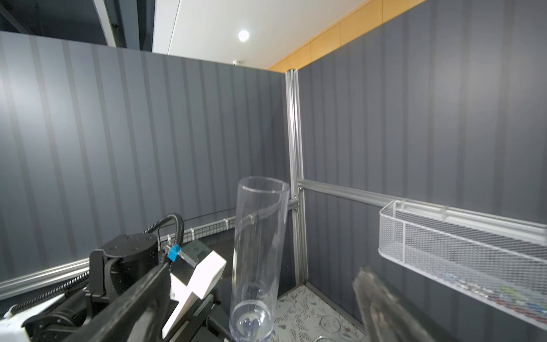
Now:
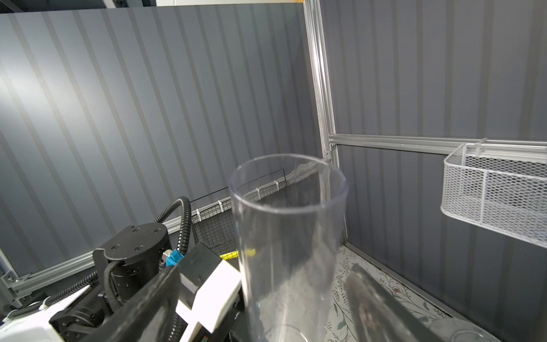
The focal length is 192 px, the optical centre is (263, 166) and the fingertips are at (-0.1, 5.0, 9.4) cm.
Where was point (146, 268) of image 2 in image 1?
[139, 267]
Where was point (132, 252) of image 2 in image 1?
[129, 252]
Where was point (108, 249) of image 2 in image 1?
[107, 250]
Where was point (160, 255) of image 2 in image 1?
[151, 257]
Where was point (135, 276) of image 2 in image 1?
[128, 273]
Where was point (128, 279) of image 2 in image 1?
[122, 276]
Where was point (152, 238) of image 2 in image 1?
[145, 243]
